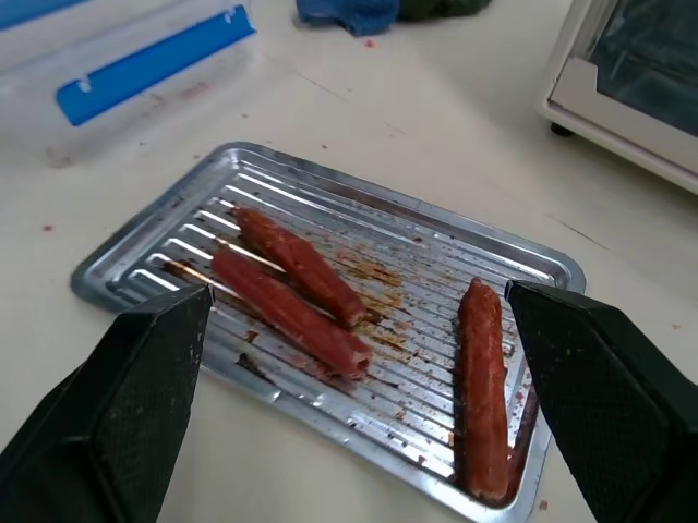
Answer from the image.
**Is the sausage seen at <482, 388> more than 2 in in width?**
no

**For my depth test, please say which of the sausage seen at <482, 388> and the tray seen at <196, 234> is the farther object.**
the tray

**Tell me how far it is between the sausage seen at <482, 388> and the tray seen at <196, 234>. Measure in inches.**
roughly 7.0 in

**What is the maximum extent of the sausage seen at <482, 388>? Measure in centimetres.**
roughly 9.6 cm

